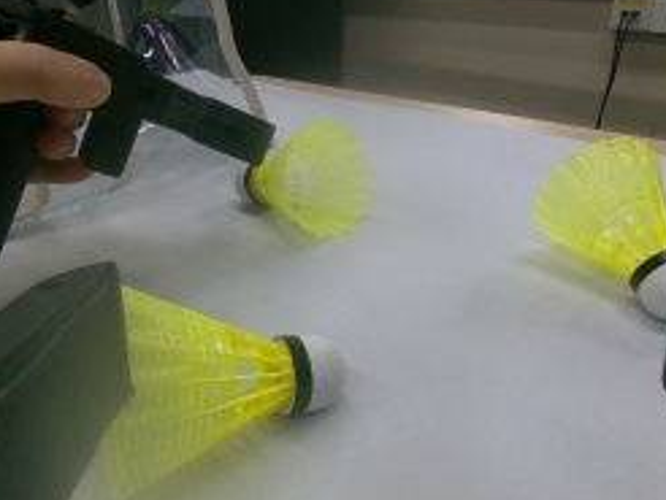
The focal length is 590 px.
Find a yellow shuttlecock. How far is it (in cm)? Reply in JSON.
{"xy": [309, 182], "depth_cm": 34.8}
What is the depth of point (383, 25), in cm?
176.9
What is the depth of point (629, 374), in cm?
21.7
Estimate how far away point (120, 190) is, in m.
0.40
